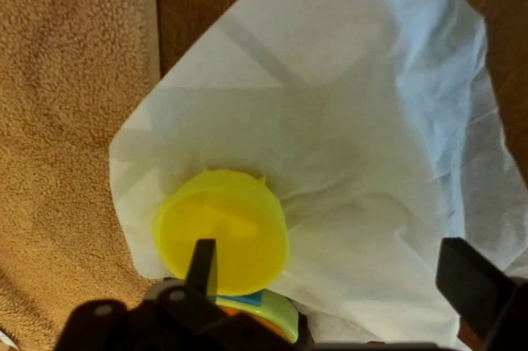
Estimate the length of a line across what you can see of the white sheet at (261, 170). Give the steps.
True size: about 17.6 cm
Opposite edges: (110, 170), (518, 170)
Size in the image = 518 - 110 = 408 px
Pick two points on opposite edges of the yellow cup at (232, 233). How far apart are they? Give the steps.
True size: about 6.0 cm
Opposite edges: (162, 204), (287, 257)
Size in the image = sqrt((287 - 162)^2 + (257 - 204)^2) = 136 px
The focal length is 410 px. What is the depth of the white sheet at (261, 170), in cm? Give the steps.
Depth = focal length * true size / size in the image = 410 * 17.6 / 408 = 17.7 cm
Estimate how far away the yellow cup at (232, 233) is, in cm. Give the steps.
Depth = focal length * true size / size in the image = 410 * 6.0 / 136 = 18.1 cm
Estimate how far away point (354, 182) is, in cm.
18.2
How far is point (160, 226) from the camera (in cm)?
18.3
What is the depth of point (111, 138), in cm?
19.3
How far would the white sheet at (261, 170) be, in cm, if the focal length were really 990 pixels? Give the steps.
Depth = focal length * true size / size in the image = 990 * 17.6 / 408 = 42.7 cm
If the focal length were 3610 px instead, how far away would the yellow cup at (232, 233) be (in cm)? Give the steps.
Depth = focal length * true size / size in the image = 3610 * 6.0 / 136 = 159.3 cm
